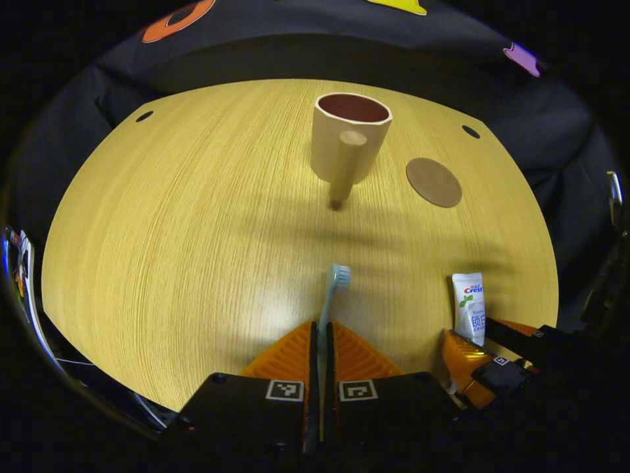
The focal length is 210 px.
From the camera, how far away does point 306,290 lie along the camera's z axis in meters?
0.194

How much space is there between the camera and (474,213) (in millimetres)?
251

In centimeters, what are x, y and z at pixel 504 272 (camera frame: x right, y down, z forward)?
(27.5, 5.9, 20.9)

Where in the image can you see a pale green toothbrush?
(336, 277)

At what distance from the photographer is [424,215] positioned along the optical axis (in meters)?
0.235

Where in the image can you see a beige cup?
(349,138)

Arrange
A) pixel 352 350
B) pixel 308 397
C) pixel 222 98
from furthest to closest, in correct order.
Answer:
pixel 222 98
pixel 352 350
pixel 308 397

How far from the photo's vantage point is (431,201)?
24.8cm

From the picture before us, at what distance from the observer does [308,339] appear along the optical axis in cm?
12.1

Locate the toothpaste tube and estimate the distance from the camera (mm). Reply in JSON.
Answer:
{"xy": [469, 303], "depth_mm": 163}

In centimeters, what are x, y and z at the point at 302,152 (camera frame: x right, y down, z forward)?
(-1.8, -13.5, 27.5)

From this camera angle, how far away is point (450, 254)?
0.704 ft

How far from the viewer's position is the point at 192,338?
0.162 m

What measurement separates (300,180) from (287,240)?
0.091 metres

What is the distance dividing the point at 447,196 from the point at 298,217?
8.67 inches

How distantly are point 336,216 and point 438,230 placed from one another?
0.130m

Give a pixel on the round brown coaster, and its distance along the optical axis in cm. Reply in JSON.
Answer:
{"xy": [433, 182], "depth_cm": 26.9}

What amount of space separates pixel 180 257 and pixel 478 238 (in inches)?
15.13

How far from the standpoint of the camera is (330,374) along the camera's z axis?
3.16 inches

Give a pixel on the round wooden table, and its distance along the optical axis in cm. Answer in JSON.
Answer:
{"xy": [168, 230], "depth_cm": 21.1}

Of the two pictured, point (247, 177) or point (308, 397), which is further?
point (247, 177)

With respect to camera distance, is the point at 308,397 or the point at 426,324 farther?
the point at 426,324
